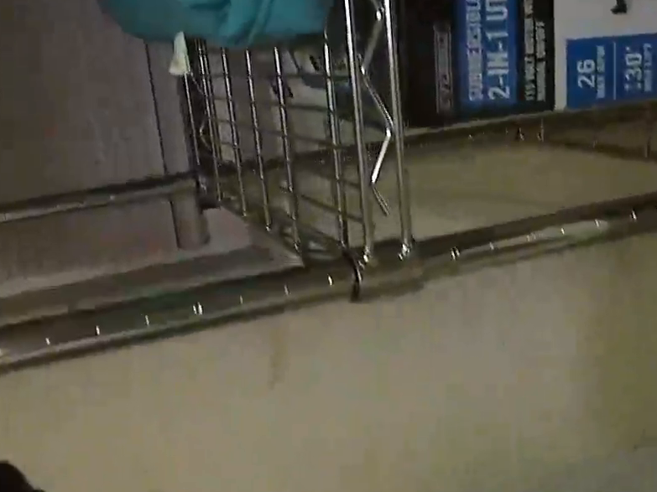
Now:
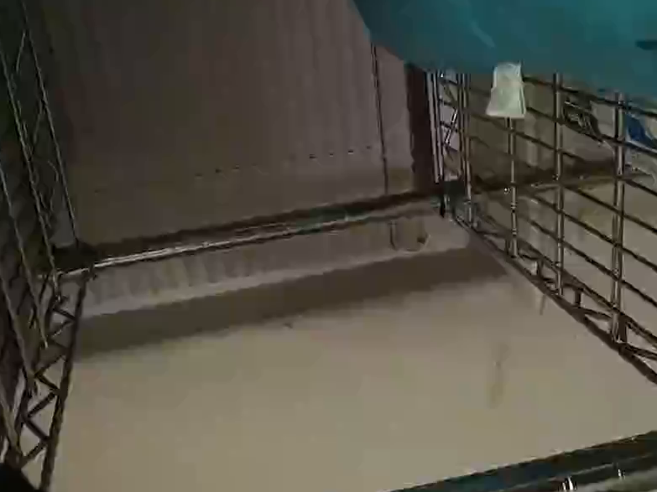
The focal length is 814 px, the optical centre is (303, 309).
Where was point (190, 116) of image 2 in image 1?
out of view
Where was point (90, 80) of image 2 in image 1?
out of view
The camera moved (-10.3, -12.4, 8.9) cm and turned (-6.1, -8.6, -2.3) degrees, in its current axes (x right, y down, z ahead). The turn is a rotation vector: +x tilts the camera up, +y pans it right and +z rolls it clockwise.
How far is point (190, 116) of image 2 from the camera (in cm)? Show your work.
Match in image 1: out of view, so can't triangulate
Estimated depth ~ 84.1 cm
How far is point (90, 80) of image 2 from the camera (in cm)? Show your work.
Match in image 1: out of view, so can't triangulate
Estimated depth ~ 80.6 cm
